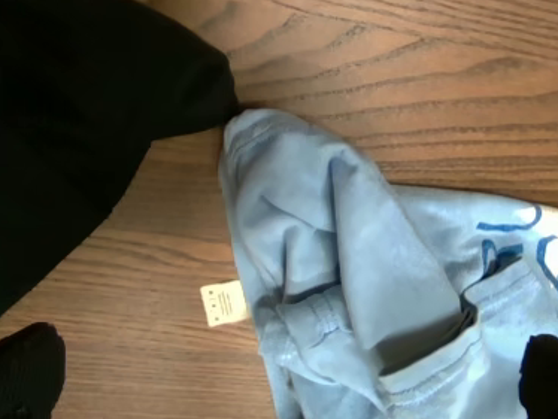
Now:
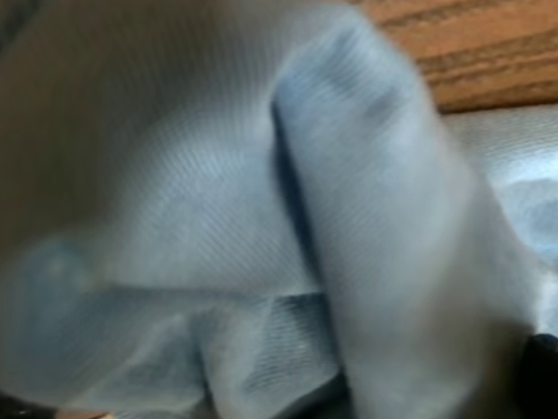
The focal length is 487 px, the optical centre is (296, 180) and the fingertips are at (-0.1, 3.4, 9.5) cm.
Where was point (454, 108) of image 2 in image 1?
[396, 182]
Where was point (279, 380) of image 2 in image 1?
[312, 264]
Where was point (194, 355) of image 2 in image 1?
[284, 242]
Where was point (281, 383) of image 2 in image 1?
[312, 265]
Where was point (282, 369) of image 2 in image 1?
[313, 260]
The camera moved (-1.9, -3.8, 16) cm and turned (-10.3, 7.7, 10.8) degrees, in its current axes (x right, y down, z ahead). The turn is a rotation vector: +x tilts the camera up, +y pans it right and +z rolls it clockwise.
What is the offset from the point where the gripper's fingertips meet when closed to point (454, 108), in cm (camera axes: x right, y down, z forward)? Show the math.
Match in image 1: (396, 182)
Lens distortion: small
Corrected for the turn = (396, 182) rotated by (10.3, -7.7, -10.8) degrees = (321, 82)
Shift in x = 321 - 454 = -133 px
Pixels from centre = 321 - 296 = 25 px
Depth = (focal length * move right - pixels from centre * move ahead) / shift = (487 * (-1.9) - 25 * 16) / (-133) = (-925.3 - 400) / (-133) = -1325.3 / (-133) = 10.0 cm
Right of the camera = (x - centre x) * depth / focal length = (454 - 296) * 10.0 / 487 = 3.2 cm
Down from the camera = (y - centre y) * depth / focal length = (108 - 180) * 10.0 / 487 = -1.5 cm
Offset = (right, down, depth) - fingertips = (3.2, -1.5, 10.0) - (-0.1, 3.4, 9.5) = (3.3, -4.9, 0.5) cm
If I closed now, would that point be between the fingertips? no
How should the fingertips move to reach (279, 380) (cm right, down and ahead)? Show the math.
Match in image 1: (312, 264)
Lens distortion: small
Corrected for the turn = (312, 264) rotated by (10.3, -7.7, -10.8) degrees = (254, 178)
Shift in y = 178 - 380 = -202 px
Pixels from centre = 178 - 180 = -2 px
Depth = (focal length * move down - pixels from centre * move ahead) / shift = (487 * (-3.8) - (-2) * 16) / (-202) = (-1850.6 - (-32)) / (-202) = -1818.6 / (-202) = 9.0 cm
Right of the camera = (x - centre x) * depth / focal length = (279 - 296) * 9.0 / 487 = -0.3 cm
Down from the camera = (y - centre y) * depth / focal length = (380 - 180) * 9.0 / 487 = 3.7 cm
Offset = (right, down, depth) - fingertips = (-0.3, 3.7, 9.0) - (-0.1, 3.4, 9.5) = (-0.2, 0.3, -0.5) cm
If I closed now, would that point be between the fingertips? yes
